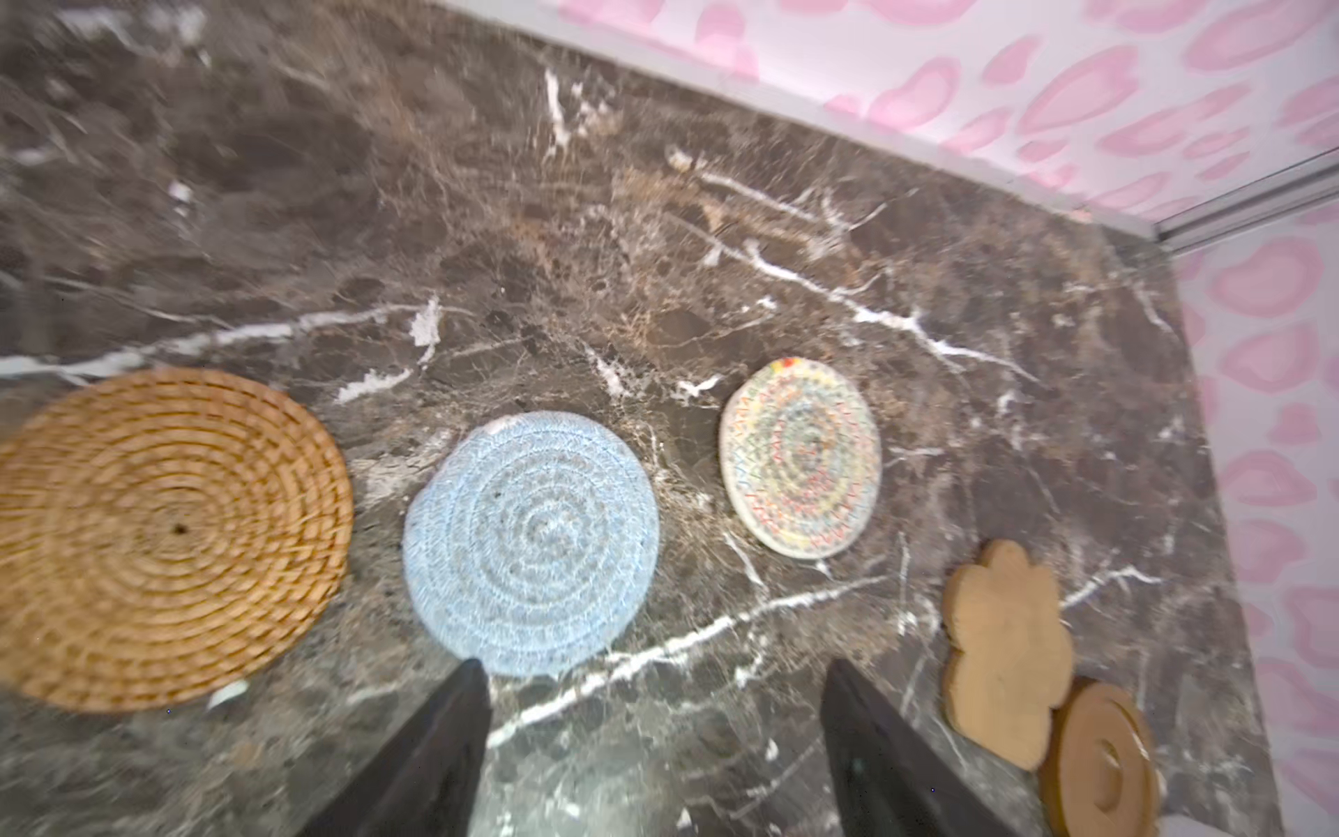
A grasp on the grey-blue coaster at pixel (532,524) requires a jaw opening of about 10 cm.
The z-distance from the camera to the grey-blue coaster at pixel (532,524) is 20 cm.
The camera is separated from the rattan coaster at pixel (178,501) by 16 cm.
